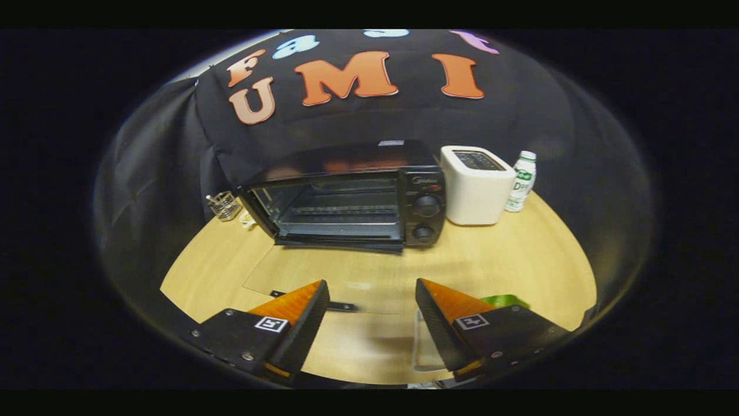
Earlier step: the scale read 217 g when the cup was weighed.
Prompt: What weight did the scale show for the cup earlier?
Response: The scale showed 217 g for the cup.

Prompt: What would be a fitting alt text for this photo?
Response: A two-fingered gripper faces a wooden table with kitchen items set against a black cloth backdrop.

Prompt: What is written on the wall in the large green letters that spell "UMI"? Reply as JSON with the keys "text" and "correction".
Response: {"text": "UMI", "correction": "The letters are orange, not green."}

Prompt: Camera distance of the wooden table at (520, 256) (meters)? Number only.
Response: 0.280

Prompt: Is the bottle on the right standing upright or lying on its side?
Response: Standing upright

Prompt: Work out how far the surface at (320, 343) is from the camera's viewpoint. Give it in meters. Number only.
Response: 0.219

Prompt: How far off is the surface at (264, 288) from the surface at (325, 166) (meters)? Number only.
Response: 0.304

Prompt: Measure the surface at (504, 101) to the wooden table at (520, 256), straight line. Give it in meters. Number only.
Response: 0.572

